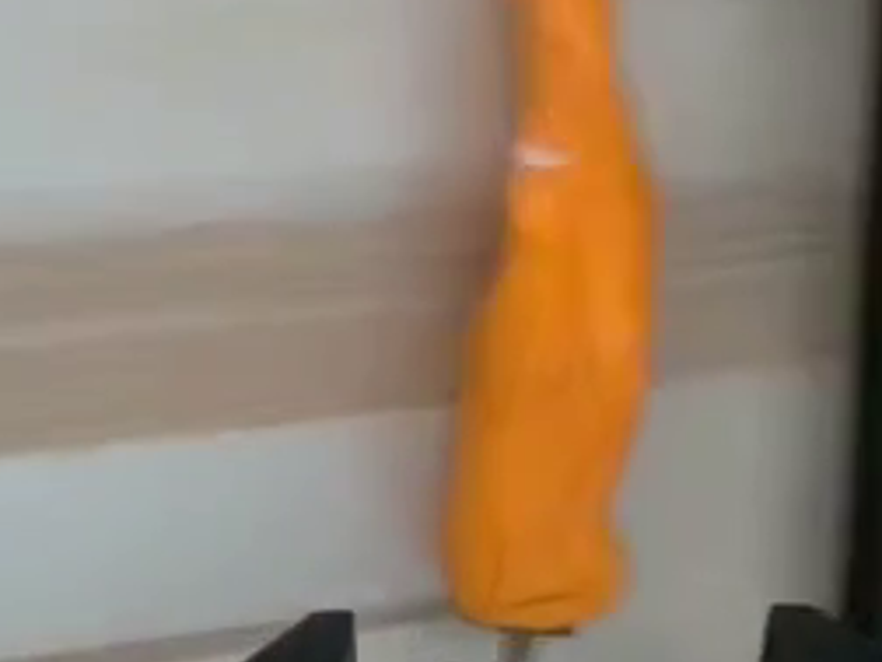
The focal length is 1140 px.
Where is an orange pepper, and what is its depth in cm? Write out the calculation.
Location: (554, 320)
Opposite edges: (484, 292), (654, 309)
Size in the image = √((654 − 484)² + (309 − 292)²) = 171 px
True size ≈ 3.0 cm
Distance = focal length × true size ÷ size in the image = 1140 × 3.0 ÷ 171 = 20.0 cm
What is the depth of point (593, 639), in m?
0.25
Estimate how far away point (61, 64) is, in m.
0.18
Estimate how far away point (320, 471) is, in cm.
21.4
